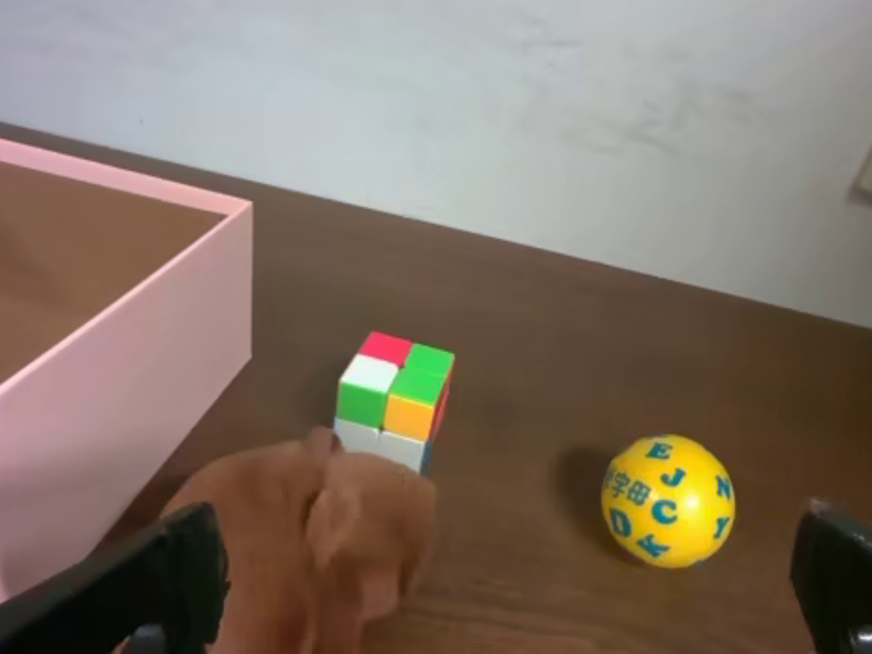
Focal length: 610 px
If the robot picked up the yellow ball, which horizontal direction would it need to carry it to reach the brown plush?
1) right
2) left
2
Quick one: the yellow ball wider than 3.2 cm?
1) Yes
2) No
1
